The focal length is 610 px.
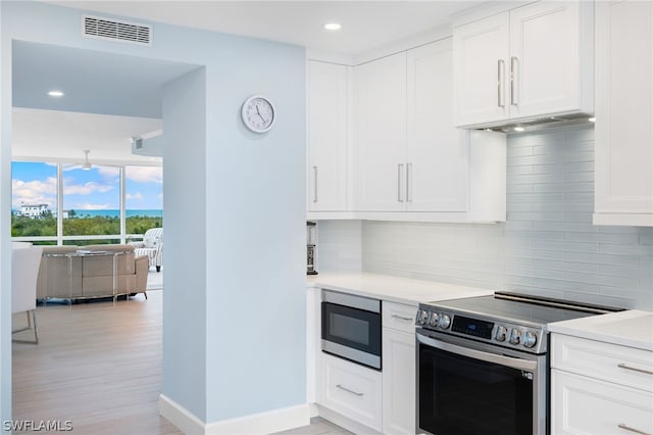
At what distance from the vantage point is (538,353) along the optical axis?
2600mm

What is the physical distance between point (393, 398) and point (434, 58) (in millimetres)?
2030

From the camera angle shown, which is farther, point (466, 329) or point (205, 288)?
point (205, 288)

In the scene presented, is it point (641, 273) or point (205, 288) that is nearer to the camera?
point (641, 273)

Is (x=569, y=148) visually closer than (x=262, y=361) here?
Yes

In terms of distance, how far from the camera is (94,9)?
329 centimetres

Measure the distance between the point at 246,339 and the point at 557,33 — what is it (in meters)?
2.50

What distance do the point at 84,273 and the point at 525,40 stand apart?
8.34 metres

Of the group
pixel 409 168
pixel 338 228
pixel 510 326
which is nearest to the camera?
pixel 510 326

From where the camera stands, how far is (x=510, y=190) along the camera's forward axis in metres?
3.60

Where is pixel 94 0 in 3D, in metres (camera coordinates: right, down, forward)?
(-1.20, -1.12, 3.15)

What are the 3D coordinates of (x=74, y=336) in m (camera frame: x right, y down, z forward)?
(-2.92, 1.38, 7.09)

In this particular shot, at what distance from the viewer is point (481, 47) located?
10.6 ft

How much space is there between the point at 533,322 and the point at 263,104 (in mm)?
2144

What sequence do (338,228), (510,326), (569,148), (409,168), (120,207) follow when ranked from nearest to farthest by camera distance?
(510,326)
(569,148)
(409,168)
(338,228)
(120,207)

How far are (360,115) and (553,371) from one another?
230 centimetres

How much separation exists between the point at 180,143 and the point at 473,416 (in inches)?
97.3

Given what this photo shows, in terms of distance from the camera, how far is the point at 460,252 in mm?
3980

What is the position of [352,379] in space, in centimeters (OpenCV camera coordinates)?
(16, 102, 383)

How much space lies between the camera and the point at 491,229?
376cm

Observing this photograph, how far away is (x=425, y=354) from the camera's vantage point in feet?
10.5

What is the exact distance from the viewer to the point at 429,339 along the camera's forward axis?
316 centimetres

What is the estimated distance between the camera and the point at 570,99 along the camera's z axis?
2803mm
